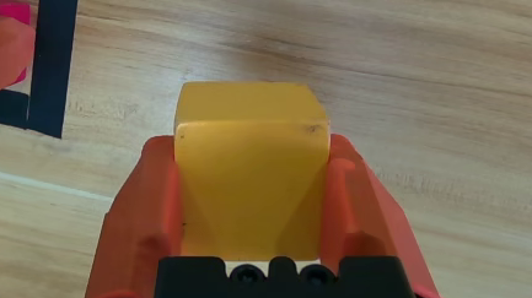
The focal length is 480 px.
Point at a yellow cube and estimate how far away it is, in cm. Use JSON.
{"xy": [250, 139], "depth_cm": 12.9}
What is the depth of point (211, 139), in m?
0.13
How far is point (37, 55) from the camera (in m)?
0.25
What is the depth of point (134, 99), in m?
0.25
